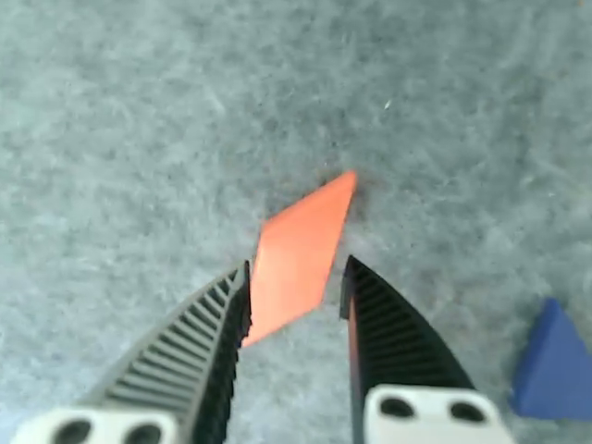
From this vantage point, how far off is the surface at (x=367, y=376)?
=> 83 mm.
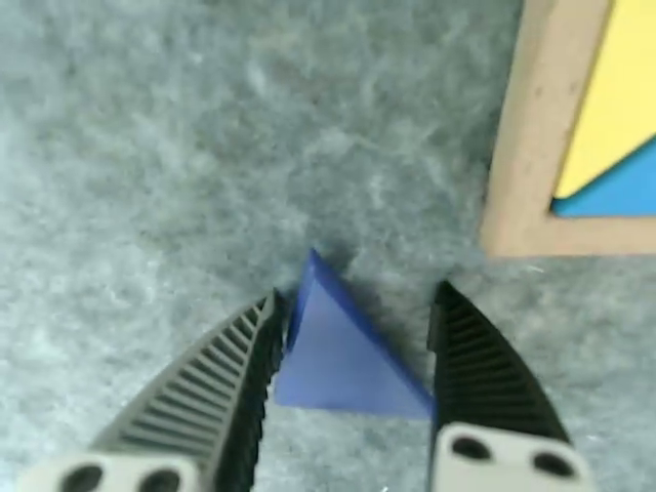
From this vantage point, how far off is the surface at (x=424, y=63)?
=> 77 mm.
